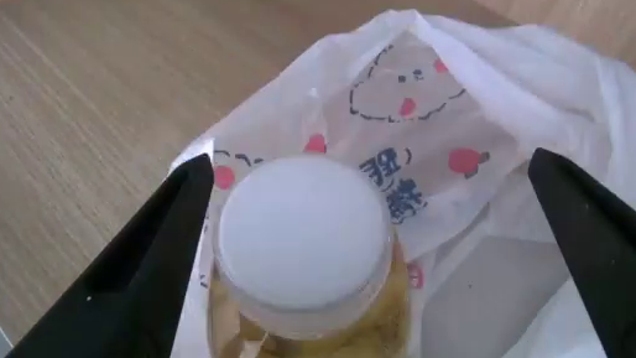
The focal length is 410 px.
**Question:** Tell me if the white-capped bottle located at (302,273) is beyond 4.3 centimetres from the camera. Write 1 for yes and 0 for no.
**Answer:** 1

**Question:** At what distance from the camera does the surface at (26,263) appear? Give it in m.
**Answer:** 0.256 metres

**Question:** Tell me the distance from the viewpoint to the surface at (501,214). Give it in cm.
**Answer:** 25.6 centimetres

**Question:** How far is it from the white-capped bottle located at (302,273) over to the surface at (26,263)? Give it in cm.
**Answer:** 25.6 centimetres

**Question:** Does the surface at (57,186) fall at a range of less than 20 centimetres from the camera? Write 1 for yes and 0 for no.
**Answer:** 0

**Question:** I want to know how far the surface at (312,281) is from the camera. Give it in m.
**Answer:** 0.076 metres

